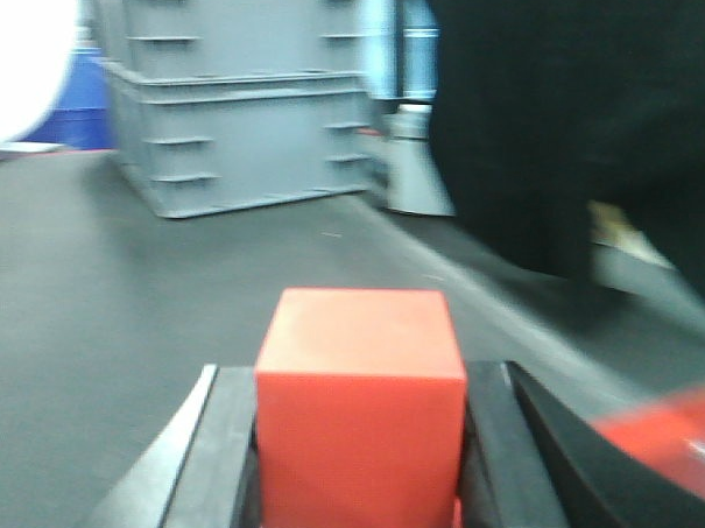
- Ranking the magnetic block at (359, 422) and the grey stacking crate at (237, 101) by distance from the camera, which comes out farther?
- the grey stacking crate
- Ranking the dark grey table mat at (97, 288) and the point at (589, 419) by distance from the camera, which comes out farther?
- the dark grey table mat at (97, 288)
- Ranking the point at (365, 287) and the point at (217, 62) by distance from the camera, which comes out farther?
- the point at (217, 62)
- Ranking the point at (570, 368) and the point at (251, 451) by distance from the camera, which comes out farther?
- the point at (570, 368)
